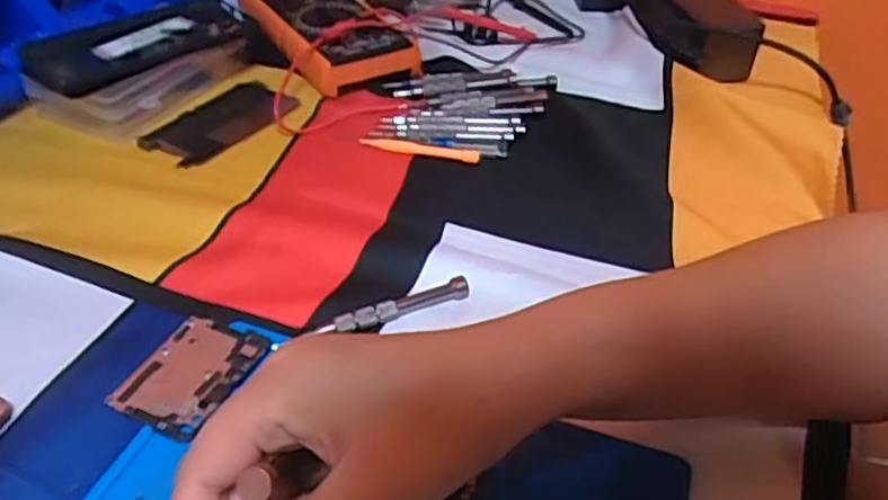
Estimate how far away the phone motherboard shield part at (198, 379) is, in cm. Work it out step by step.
Opposite edges: (252, 331), (160, 432)
Real size: about 6.4 cm
Size in the image = sqrt((252 - 160)^2 + (432 - 331)^2) = 137 px
Focal length: about 730 px
Depth = focal length * real size / size in the image = 730 * 6.4 / 137 = 34.1 cm
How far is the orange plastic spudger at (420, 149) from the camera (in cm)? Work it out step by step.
Opposite edges: (359, 140), (480, 158)
Real size: about 8.3 cm
Size in the image = sqrt((480 - 359)^2 + (158 - 140)^2) = 122 px
Depth = focal length * real size / size in the image = 730 * 8.3 / 122 = 49.7 cm
